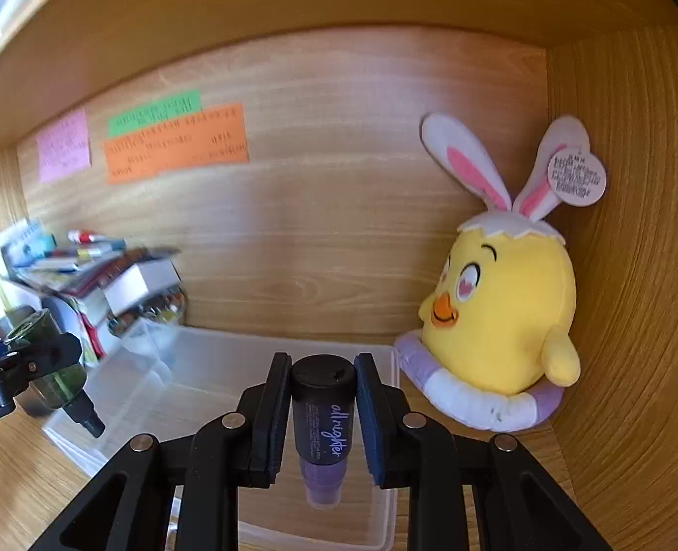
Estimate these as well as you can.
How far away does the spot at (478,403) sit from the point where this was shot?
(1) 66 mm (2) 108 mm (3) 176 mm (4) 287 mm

(3) 176 mm

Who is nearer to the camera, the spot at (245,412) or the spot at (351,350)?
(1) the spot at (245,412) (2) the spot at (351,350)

(1) the spot at (245,412)

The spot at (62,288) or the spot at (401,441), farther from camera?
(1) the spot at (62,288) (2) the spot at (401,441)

(1) the spot at (62,288)

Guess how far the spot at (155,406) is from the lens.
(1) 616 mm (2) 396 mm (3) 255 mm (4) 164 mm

(3) 255 mm

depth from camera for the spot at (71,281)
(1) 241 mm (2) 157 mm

(1) 241 mm

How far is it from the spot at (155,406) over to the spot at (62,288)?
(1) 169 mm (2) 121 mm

(1) 169 mm

